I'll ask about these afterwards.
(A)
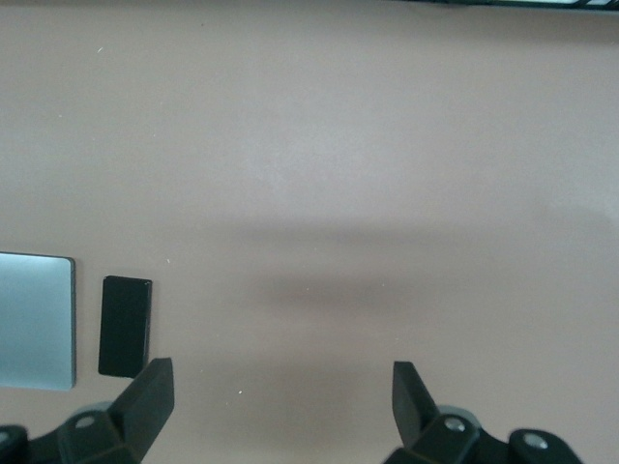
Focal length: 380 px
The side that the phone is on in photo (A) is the left.
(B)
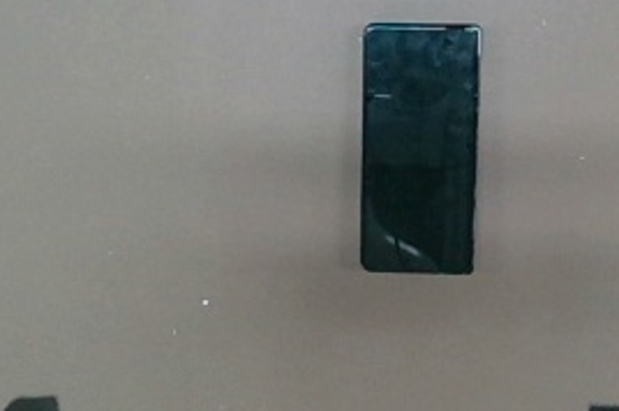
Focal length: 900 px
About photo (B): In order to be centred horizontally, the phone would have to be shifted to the left.
